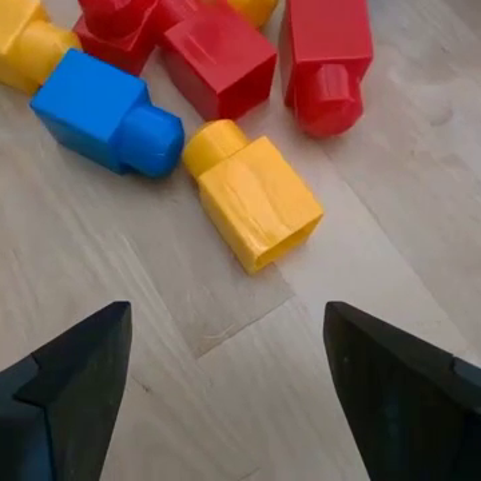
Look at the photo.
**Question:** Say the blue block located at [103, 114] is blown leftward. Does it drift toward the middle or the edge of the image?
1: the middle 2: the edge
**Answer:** 2

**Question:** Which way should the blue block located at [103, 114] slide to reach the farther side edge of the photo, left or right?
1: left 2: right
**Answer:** 2

